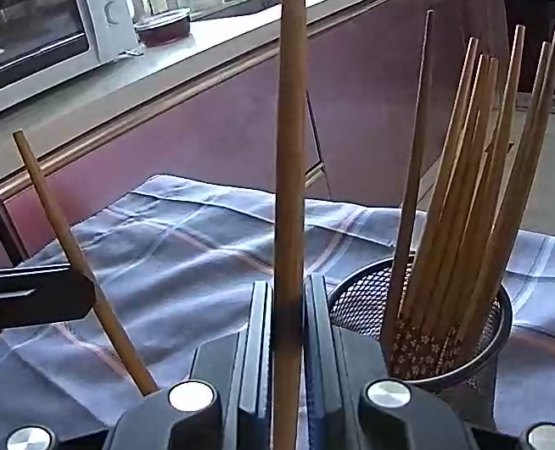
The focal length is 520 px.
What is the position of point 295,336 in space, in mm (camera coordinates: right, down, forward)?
(4, 24, 110)

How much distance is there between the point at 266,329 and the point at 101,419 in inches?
10.76

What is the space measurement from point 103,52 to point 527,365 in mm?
906

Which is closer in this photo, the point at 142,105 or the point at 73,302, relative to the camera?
the point at 73,302

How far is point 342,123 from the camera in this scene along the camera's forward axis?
1278 mm

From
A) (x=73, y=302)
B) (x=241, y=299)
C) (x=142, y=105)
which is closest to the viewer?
(x=73, y=302)

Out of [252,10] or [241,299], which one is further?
[252,10]

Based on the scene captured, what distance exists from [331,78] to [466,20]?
97.2 centimetres

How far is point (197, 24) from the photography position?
1.235 m

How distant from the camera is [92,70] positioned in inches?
39.60

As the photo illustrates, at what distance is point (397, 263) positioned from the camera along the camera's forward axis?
249 mm

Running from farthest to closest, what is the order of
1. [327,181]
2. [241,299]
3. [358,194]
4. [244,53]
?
[358,194], [327,181], [244,53], [241,299]

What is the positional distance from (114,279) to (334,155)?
897 mm

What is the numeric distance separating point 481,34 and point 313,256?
193.2cm

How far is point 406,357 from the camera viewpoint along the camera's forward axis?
0.247 meters

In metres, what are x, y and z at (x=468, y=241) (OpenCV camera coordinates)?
(0.089, 0.009, 0.233)

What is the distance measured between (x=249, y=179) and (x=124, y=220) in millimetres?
521

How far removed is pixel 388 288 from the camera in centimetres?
26.5

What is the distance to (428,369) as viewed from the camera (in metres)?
0.237

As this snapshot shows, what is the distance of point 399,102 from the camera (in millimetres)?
1509

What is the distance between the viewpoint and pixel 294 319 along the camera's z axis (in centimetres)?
11.0

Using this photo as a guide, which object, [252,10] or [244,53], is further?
[252,10]

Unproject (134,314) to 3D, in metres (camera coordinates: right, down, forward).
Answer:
(-0.118, 0.076, 0.418)
